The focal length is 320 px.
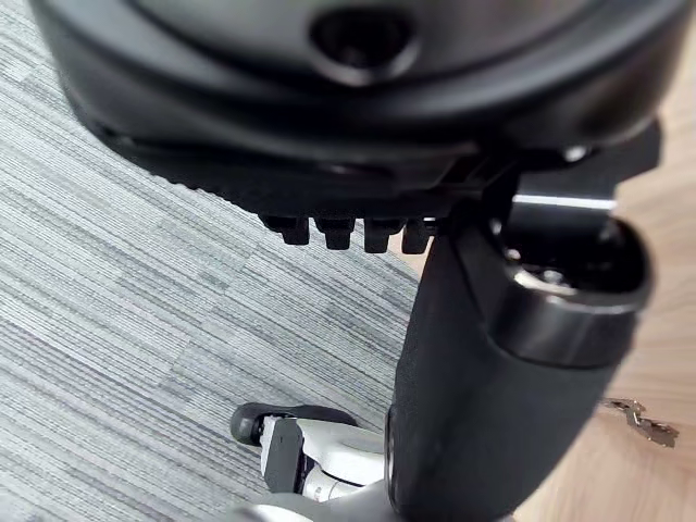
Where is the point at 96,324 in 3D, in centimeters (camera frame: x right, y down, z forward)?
(-39.5, 7.1, 48.2)

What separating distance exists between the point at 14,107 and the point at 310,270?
538mm

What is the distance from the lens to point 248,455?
0.494 metres

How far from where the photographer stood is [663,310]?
30.6cm

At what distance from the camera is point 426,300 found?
0.261ft

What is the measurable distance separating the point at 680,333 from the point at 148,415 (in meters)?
0.665

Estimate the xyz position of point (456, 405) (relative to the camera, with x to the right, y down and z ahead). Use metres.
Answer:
(0.018, 0.025, 0.063)

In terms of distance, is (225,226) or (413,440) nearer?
(413,440)

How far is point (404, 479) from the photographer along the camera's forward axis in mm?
90

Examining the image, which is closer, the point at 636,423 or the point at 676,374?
the point at 676,374

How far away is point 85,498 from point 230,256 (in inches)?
15.62

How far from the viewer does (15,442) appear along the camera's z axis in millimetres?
440

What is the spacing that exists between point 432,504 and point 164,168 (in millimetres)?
98

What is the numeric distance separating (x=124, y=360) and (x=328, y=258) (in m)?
0.345

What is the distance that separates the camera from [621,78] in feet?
0.143

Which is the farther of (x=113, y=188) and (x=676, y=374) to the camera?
(x=113, y=188)

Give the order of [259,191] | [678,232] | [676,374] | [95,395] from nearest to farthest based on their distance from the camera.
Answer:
[259,191], [678,232], [676,374], [95,395]

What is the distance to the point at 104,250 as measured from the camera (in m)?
0.499

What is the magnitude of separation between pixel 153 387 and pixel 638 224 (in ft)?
2.020

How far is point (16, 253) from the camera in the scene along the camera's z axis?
18.70 inches

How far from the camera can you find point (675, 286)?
0.279m

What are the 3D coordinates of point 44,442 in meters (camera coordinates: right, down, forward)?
(-0.447, 0.233, 0.447)

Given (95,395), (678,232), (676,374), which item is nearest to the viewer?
(678,232)
